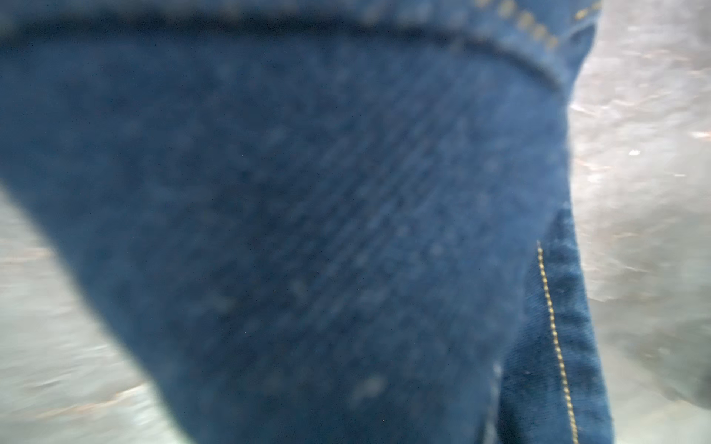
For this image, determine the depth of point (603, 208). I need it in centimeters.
13.1
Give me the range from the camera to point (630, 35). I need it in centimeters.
10.3
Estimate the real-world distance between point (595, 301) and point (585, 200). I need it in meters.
0.071
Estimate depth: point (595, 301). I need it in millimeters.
154
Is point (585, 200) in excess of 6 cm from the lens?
Yes.
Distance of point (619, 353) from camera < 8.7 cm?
No.
